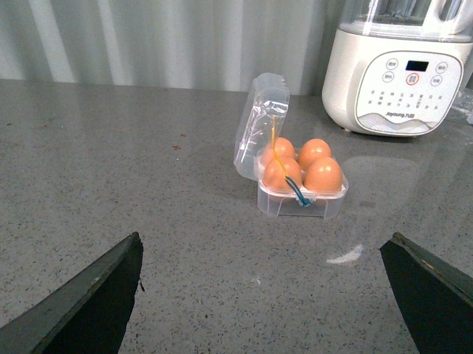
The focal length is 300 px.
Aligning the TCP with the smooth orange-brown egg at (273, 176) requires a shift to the right.
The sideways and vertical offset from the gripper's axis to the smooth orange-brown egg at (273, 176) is 32 mm to the right and 85 mm down.
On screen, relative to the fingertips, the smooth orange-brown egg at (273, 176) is higher.
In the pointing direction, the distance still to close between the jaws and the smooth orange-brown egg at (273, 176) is 200 mm.
